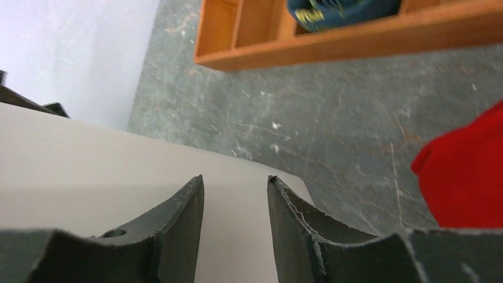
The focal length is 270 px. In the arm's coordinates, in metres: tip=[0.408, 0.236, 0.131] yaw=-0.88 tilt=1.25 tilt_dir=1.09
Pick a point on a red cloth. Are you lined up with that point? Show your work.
Red cloth: at (457, 166)
Spot straight below the gripper: (345, 187)
Offset right in the picture ~ 0.086 m
Offset up in the picture ~ 0.007 m
Picture right, in the arm's axes = (cos(yaw), sin(yaw)) = (cos(-0.88), sin(-0.88)) = (0.637, -0.771)
Picture up, in the arm's axes = (-sin(yaw), cos(yaw)) = (0.771, 0.637)
Move = offset right * picture right + offset up * picture up = 0.086 * (0.637, -0.771) + 0.007 * (0.771, 0.637) = (0.060, -0.062) m
New position = tip + move = (0.408, 0.236) + (0.060, -0.062) = (0.468, 0.174) m
Distance to move = sqrt(0.060**2 + (-0.062)**2) = 0.086 m
Lined up (within 0.02 m)? 0.086 >= 0.02, so no
